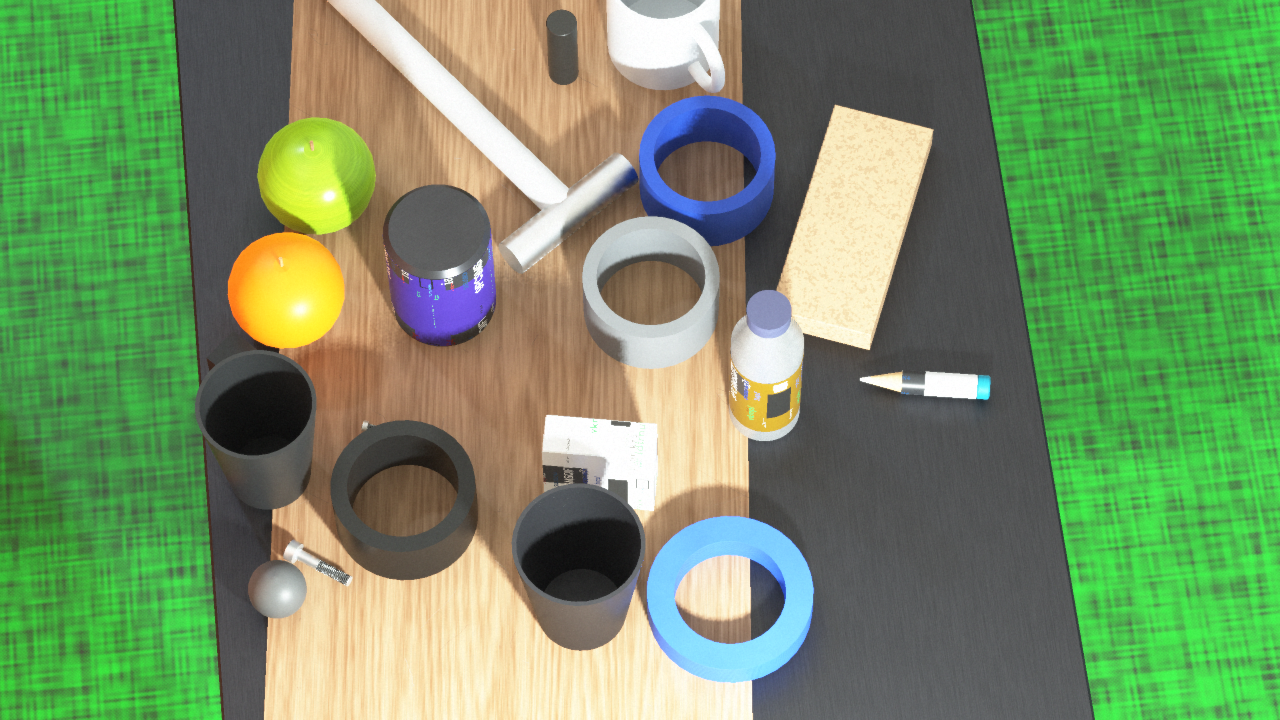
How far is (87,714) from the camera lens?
3.405 metres

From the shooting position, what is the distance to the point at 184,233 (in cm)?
360.9

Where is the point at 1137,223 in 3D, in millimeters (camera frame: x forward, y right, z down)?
(3608, 442, -121)

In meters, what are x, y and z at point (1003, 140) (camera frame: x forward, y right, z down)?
(3.646, 0.326, -0.197)

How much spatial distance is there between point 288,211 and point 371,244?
7.5 cm

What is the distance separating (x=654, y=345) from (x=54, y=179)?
983mm

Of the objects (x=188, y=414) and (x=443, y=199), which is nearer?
(x=443, y=199)

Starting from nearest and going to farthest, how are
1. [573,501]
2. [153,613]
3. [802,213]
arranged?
[573,501]
[802,213]
[153,613]

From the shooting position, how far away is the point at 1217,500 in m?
3.487

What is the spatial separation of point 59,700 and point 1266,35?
1.238 metres

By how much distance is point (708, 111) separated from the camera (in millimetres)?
2898

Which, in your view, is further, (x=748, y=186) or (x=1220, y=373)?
(x=1220, y=373)

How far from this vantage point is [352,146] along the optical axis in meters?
2.859

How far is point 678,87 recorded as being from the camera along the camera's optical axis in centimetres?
295.6

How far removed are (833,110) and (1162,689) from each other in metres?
0.731

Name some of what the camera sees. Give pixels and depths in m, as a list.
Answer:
- bottle [766, 368]: 2.732 m
- ball [277, 589]: 2.740 m

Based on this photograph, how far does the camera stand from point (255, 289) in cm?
280.7

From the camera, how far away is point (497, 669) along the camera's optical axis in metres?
2.754
